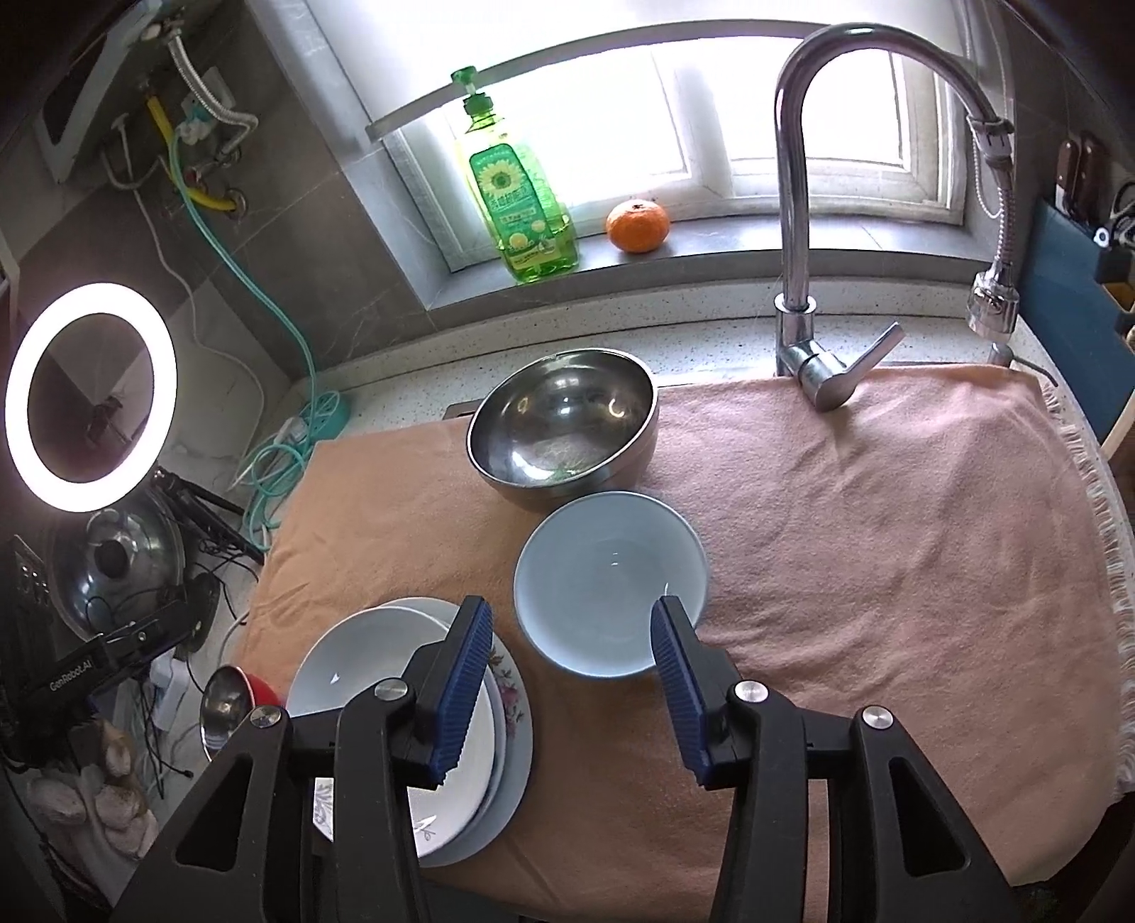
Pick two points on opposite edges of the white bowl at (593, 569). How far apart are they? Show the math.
Actual size ≈ 11.1 cm
Edge pixels: (538, 649), (679, 515)
Size in pixels = sqrt((679 - 538)^2 + (649 - 515)^2) = 195 px
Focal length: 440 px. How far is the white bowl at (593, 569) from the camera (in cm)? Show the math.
Distance from the camera = focal length * actual size / size in pixels = 440 * 11.1 / 195 = 25.0 cm
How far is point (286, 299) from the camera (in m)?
0.529
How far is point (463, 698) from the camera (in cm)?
8.2
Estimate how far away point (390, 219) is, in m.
0.459
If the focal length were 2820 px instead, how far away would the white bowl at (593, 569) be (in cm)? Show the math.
Distance from the camera = focal length * actual size / size in pixels = 2820 * 11.1 / 195 = 160.5 cm
